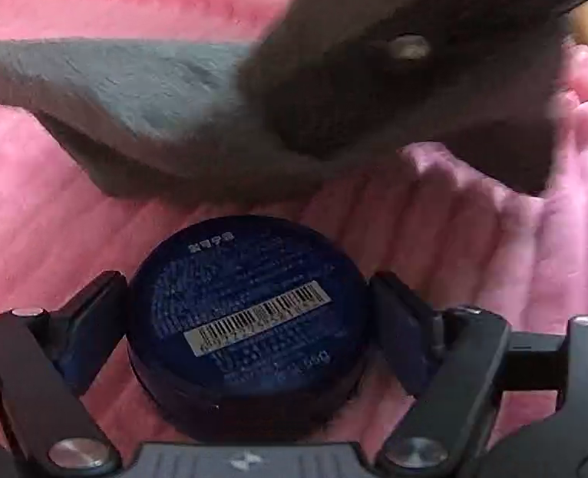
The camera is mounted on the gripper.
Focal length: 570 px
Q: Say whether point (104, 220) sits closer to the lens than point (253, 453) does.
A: no
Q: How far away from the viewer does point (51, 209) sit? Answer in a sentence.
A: Measured from the camera, point (51, 209) is 198 millimetres away.
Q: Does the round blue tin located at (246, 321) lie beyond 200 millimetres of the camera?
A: no
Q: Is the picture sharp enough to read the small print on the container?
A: No, the image is soft and most of the small print is too blurry to read.
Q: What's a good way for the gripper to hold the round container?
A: Grip it gently by opposite sides.
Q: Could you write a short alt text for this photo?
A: A black gripper holds a round dark-blue container over a pink ribbed fabric, with a grey cloth-like item behind it.
